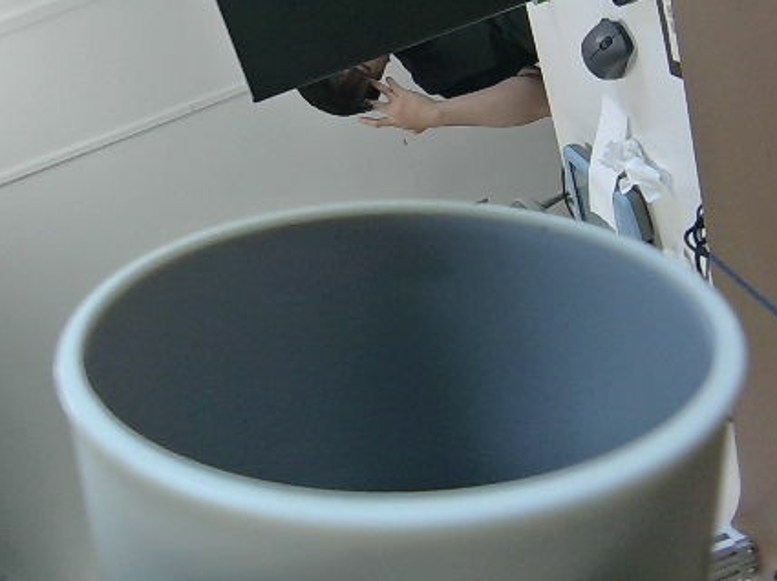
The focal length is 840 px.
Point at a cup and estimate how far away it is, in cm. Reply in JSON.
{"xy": [390, 419], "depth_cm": 14.1}
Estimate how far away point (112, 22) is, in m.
2.613
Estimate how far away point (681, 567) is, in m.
0.090
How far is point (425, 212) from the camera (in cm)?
13.4
